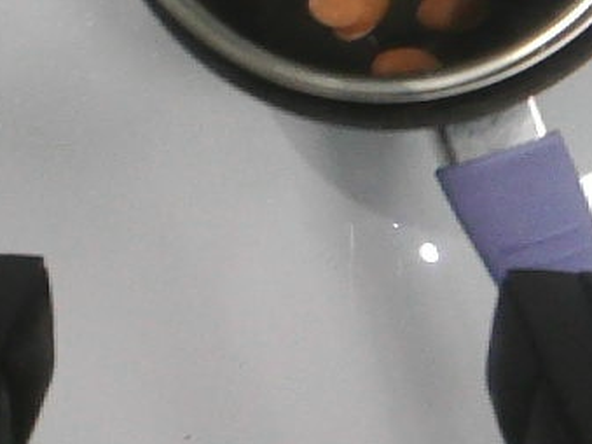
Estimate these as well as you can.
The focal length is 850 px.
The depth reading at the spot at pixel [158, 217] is 0.34 metres.
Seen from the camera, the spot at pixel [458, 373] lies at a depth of 0.34 metres.
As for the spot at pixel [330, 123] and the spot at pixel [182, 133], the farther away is the spot at pixel [182, 133].
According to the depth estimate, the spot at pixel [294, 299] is 0.34 metres from the camera.
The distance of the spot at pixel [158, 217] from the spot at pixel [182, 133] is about 0.03 metres.
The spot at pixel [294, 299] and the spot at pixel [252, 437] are 0.06 metres apart.
